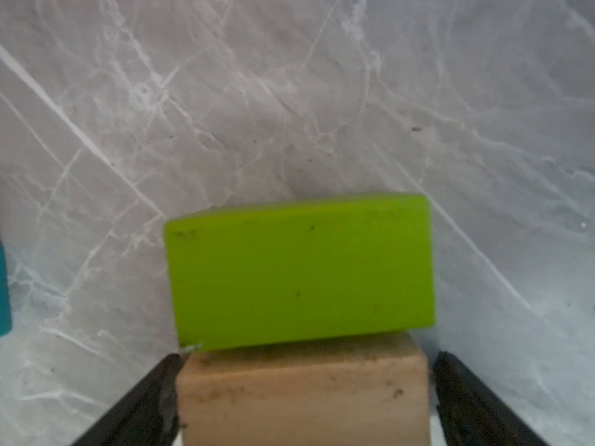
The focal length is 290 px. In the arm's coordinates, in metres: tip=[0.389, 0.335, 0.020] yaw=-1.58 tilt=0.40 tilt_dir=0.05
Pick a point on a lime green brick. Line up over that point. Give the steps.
Lime green brick: at (311, 269)
Going straight down, the gripper lands at: (306, 369)
Offset right in the image ≈ 0.002 m
Offset up in the image ≈ 0.038 m
Image right, in the arm's axes = (cos(yaw), sin(yaw)) = (cos(-1.58), sin(-1.58)) = (-0.009, -1.000)
Image up, in the arm's axes = (-sin(yaw), cos(yaw)) = (1.000, -0.009)
Move = offset right · image right + offset up · image up = 0.002 · (-0.009, -1.000) + 0.038 · (1.000, -0.009) = (0.038, -0.002) m
Target = tip + move = (0.389, 0.335) + (0.038, -0.002) = (0.427, 0.333) m
Distance to move = √(0.038² + (-0.002)²) = 0.038 m
Lined up to begin with (within 0.02 m)? 0.038 ≥ 0.02, so no
